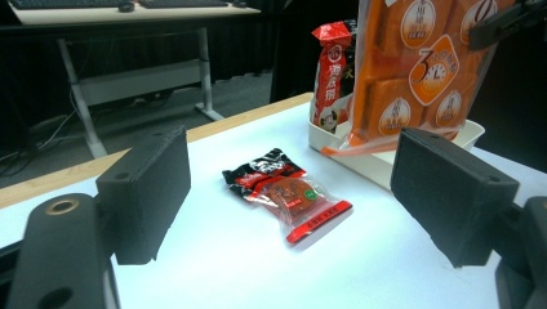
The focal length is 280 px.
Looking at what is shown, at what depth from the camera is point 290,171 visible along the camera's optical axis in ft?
1.395

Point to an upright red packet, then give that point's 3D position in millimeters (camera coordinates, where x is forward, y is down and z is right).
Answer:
[330, 76], at (429, -120, 88)

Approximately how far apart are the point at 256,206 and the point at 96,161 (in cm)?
27.9

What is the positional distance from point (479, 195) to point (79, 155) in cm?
188.3

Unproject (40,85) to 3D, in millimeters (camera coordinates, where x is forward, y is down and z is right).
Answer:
(1694, -423, -1419)

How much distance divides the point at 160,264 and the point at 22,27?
0.936 meters

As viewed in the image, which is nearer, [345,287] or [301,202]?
[345,287]

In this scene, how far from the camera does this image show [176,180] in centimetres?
9.5

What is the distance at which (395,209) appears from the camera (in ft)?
1.262

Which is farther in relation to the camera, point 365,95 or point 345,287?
point 345,287

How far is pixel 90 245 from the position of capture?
55mm

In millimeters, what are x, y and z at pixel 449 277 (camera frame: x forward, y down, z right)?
(300, 133, 190)

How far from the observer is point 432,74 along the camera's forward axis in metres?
0.253

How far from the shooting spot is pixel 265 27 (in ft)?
8.554

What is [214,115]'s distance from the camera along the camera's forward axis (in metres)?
2.004

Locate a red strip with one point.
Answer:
[320,223]

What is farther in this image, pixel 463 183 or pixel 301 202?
pixel 301 202

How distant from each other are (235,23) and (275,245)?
4.008ft

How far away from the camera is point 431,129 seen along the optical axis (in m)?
0.291
